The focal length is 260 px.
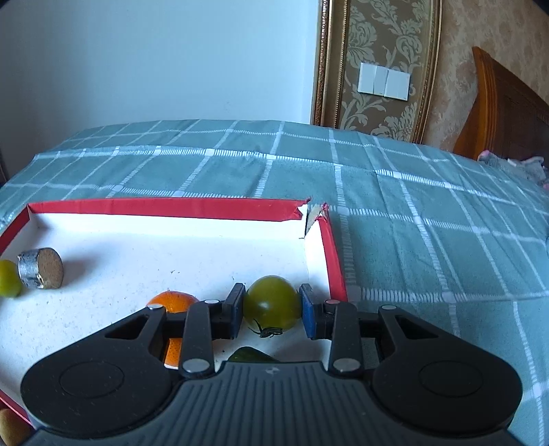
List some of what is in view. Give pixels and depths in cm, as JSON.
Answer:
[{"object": "green tomato", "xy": [271, 302], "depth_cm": 12.0}, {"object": "red tray", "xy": [164, 208], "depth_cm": 20.0}, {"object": "green cucumber chunk", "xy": [251, 355], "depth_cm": 11.1}]

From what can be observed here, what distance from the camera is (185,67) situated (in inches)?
22.67

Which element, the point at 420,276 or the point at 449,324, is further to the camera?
the point at 420,276

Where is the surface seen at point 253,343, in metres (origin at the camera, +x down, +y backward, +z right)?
(0.069, -0.143, -0.012)

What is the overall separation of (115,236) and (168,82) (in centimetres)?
59.6

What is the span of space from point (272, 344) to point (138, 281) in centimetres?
10.7

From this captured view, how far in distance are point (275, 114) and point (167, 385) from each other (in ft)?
2.47

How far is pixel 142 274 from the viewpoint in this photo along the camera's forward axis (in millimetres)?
174

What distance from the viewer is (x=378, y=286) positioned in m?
0.18

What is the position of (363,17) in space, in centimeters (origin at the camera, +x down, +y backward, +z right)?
(-55.2, -46.7, 23.8)

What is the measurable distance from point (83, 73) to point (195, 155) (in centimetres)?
61.1

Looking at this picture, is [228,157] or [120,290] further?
[228,157]

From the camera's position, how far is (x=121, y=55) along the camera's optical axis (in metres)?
0.51

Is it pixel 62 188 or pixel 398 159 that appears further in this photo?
pixel 398 159

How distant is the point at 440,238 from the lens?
22.4 centimetres

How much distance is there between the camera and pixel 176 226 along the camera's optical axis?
20.4 cm

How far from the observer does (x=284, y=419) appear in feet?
0.13

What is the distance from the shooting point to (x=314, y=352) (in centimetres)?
13.9
